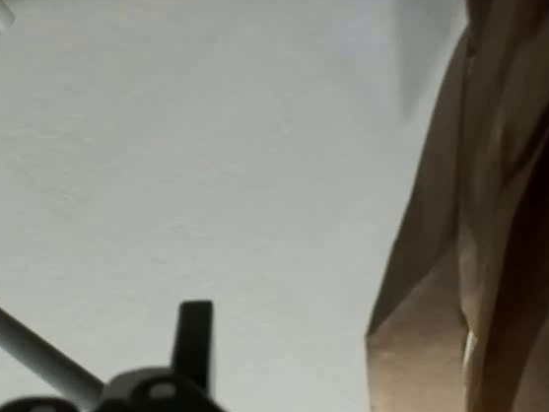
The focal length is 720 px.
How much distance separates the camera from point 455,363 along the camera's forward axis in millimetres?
137

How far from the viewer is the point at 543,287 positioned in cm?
14.6

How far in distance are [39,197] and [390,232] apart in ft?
1.117

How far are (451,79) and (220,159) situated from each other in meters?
0.418

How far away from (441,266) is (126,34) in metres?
0.431

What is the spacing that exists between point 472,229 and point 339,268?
19.84 inches

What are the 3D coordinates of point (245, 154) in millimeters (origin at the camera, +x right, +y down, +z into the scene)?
(-23, -41, 582)

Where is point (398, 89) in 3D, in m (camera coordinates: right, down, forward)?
(0.117, -0.110, 0.701)

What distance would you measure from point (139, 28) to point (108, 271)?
0.578 feet

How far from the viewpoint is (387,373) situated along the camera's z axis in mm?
138

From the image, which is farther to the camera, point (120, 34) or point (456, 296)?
point (120, 34)

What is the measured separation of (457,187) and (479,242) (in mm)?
12

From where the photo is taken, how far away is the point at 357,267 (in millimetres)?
655

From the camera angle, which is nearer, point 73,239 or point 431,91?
point 73,239

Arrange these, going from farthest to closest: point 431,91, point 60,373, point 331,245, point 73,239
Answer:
point 431,91, point 331,245, point 73,239, point 60,373

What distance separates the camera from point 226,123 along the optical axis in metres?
0.571

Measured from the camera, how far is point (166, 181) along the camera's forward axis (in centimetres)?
53.4

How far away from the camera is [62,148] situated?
0.484 meters

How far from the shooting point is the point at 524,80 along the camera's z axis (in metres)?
0.147

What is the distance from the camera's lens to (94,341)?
48.8 centimetres

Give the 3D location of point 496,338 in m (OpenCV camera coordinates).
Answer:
(0.046, 0.028, 0.151)

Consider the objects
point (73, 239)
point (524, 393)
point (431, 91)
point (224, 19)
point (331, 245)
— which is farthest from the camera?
point (431, 91)

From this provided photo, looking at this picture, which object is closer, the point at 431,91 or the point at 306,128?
the point at 306,128
